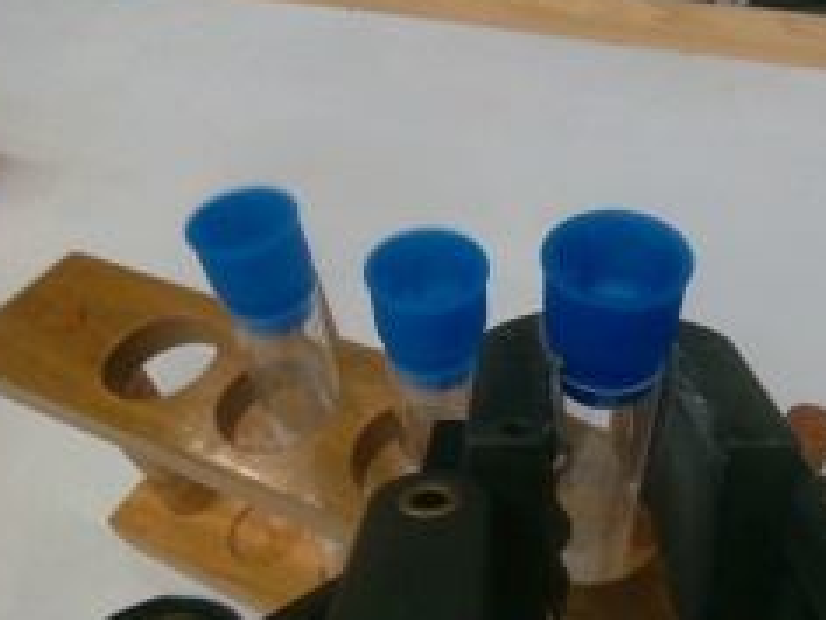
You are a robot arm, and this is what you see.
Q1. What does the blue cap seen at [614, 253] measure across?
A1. 13 millimeters

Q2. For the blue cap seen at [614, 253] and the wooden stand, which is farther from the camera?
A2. The wooden stand

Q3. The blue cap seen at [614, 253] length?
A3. 19 millimeters

